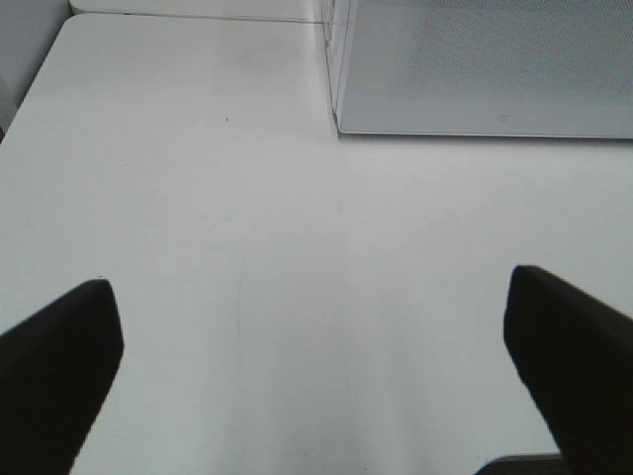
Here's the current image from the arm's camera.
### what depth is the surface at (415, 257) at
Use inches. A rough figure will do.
17 in

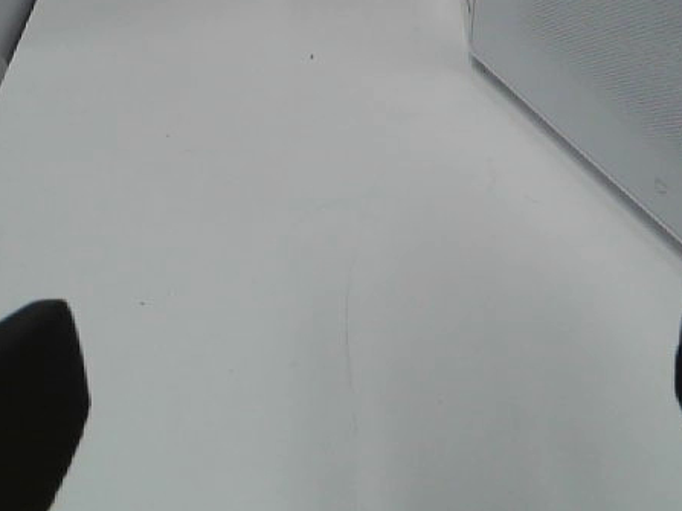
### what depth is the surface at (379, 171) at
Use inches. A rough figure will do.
19 in

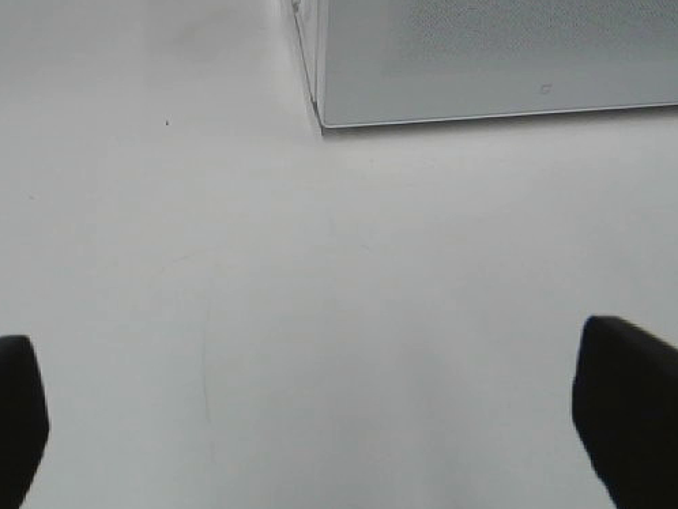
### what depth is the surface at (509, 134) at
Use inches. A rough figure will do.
21 in

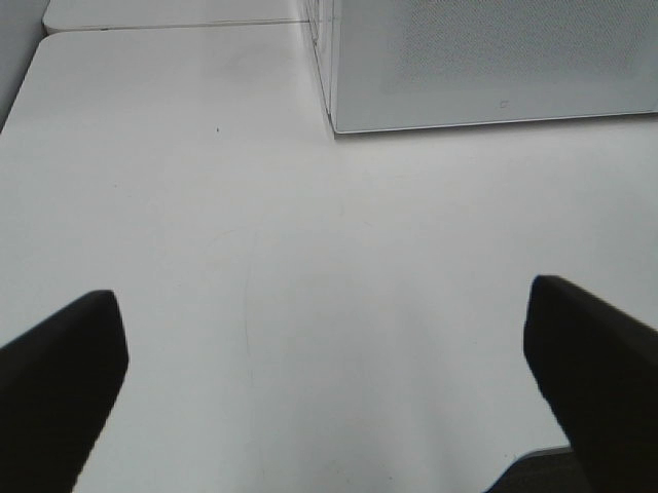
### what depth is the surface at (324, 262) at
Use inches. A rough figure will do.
17 in

